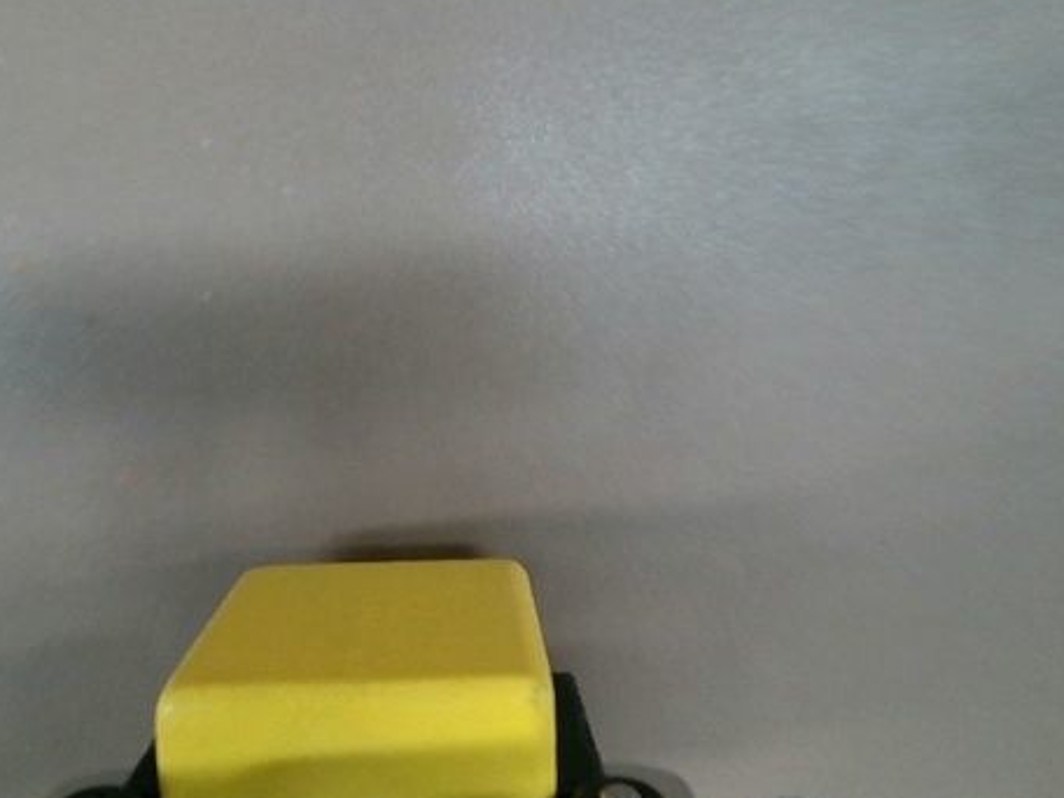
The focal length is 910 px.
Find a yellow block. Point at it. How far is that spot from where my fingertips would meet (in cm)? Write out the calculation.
Where the fingertips would meet: at (382, 717), depth ~ 16.4 cm
Yellow block: at (355, 722), depth ~ 11.4 cm
Forward = object depth - fingertip depth = 11.4 - 16.4 = -5.0 cm
Right of the fingertips ~ 0.0 cm
Down from the fingertips ~ -1.7 cm
Total distance = sqrt(forward**2 + right**2 + down**2) = sqrt((-5.0)**2 + 0.0**2 + (-1.7)**2) = 5.3 cm
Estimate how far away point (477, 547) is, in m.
0.180
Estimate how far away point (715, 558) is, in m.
0.179
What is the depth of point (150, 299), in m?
0.174
